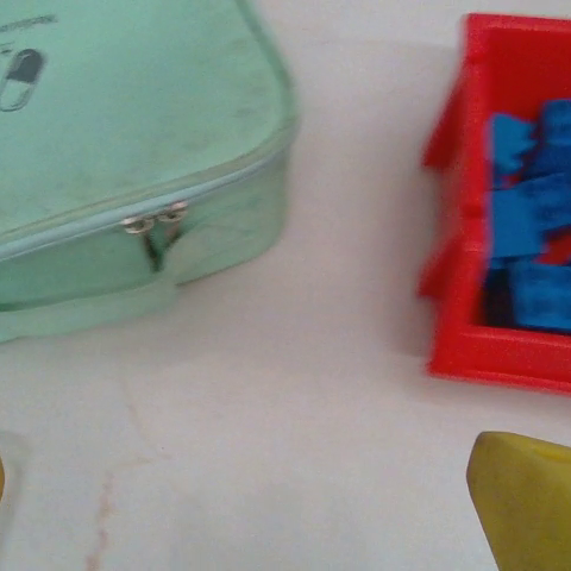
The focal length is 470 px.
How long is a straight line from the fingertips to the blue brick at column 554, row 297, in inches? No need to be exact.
Roughly 7in
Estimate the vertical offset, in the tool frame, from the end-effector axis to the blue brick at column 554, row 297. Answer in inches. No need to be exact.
1in down
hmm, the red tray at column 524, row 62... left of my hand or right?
Right
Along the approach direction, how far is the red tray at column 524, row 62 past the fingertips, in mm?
Roughly 203mm
